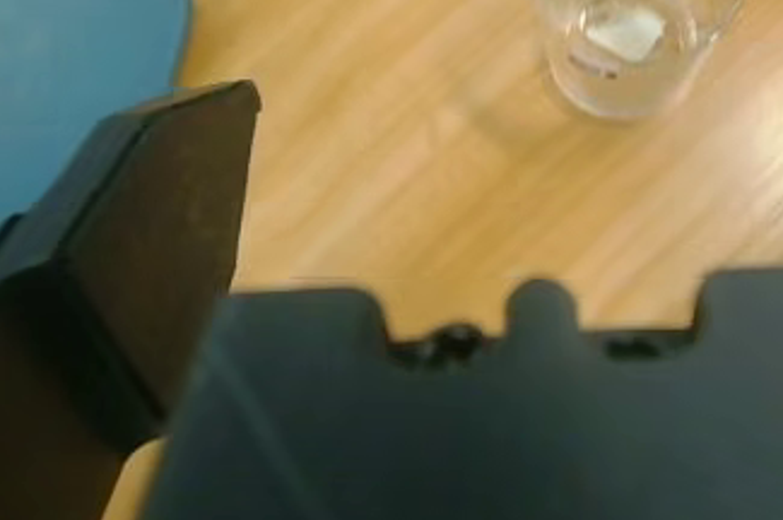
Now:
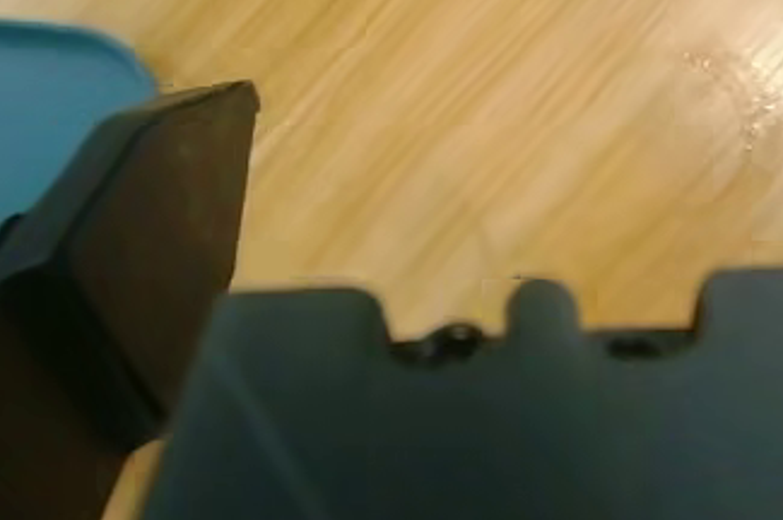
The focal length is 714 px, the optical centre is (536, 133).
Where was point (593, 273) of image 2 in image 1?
[519, 160]
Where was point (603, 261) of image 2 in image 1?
[527, 151]
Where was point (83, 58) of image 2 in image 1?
out of view
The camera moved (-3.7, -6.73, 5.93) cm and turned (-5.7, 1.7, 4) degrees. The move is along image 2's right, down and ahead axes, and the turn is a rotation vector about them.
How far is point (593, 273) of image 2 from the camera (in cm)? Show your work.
In image 1: (519, 160)
Lens distortion: small
Without the rotation = (519, 160) rotated by (5.7, -1.7, -4) degrees = (497, 91)
Disparity in y = 91 − 273 = -182 px
Pixels from centre = 91 − 133 = -42 px
Depth = (focal length × move down − pixels from centre × move ahead) ÷ disparity = (714 × (-6.73) − (-42) × 5.93) ÷ (-182) = (-4805.22 − (-249.06)) ÷ (-182) = -4556.16 ÷ (-182) = 25.0 cm
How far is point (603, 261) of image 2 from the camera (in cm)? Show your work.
In image 1: (527, 151)
Lens distortion: small
Without the rotation = (527, 151) rotated by (5.7, -1.7, -4) degrees = (505, 81)
Disparity in y = 81 − 261 = -180 px
Pixels from centre = 81 − 133 = -52 px
Depth = (focal length × move down − pixels from centre × move ahead) ÷ disparity = (714 × (-6.73) − (-52) × 5.93) ÷ (-180) = (-4805.22 − (-308.36)) ÷ (-180) = -4496.86 ÷ (-180) = 25.0 cm
